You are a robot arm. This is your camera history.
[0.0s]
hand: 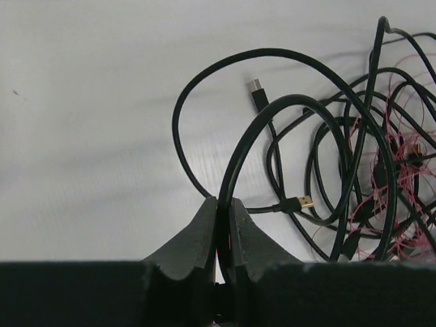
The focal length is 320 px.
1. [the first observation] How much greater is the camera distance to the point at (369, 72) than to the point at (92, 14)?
0.058 meters.
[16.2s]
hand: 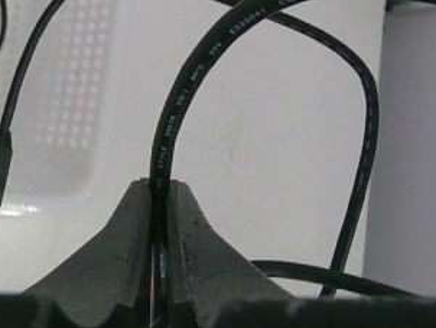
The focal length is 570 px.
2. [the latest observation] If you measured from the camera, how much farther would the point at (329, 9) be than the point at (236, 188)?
0.109 meters.
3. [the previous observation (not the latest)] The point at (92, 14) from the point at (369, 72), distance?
0.342 meters.
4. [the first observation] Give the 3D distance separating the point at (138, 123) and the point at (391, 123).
0.324 meters.
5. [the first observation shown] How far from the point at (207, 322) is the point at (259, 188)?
0.310 meters.
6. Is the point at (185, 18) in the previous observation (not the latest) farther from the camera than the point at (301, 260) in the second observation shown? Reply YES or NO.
NO.
